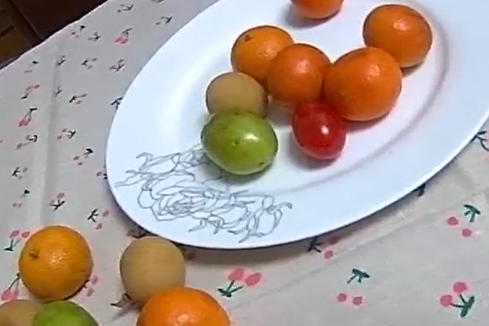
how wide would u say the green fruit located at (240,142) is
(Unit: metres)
0.03 metres
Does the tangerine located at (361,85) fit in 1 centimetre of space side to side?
no
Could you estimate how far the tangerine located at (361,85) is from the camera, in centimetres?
I'd say 25 centimetres.
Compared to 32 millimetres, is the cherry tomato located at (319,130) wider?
no
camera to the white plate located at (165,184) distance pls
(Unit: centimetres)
28 centimetres or so.
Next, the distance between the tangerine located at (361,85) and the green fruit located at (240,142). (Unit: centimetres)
They're about 6 centimetres apart.
